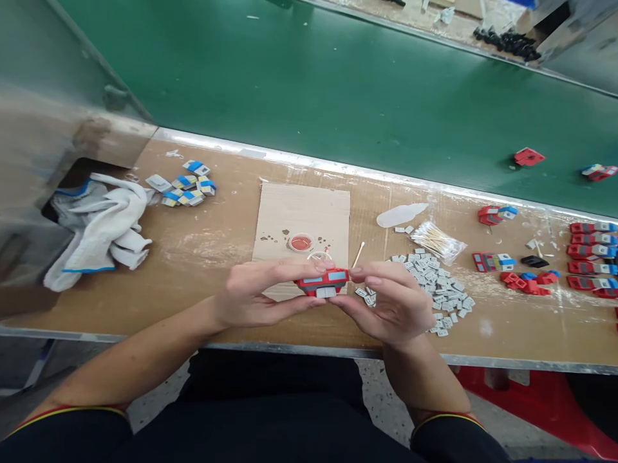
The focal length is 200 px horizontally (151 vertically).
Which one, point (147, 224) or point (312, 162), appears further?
point (312, 162)

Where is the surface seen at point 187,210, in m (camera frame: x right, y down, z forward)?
(-0.192, -0.044, 0.318)

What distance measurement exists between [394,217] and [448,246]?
13.4 centimetres

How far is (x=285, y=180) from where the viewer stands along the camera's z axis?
35.8 cm

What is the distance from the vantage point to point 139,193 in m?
0.282

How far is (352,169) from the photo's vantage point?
390 millimetres

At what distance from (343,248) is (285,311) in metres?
0.187

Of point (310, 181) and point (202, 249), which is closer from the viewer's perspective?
point (202, 249)

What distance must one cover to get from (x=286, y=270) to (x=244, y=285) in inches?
1.44

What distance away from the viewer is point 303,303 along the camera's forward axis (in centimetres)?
17.7

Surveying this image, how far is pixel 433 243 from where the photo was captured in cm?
36.2

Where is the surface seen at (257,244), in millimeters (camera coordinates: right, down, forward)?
(-82, 28, 320)

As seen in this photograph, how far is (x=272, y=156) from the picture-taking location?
0.372 meters

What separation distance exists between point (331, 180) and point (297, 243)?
0.557 feet

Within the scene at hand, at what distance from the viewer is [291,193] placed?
348 millimetres

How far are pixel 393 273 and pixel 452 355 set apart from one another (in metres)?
0.330

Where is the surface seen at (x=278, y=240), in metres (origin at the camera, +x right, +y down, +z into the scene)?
(-0.050, 0.018, 0.325)

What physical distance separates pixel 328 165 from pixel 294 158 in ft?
0.221

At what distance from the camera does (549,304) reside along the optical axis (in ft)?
1.283

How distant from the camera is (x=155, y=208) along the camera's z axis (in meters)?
0.312
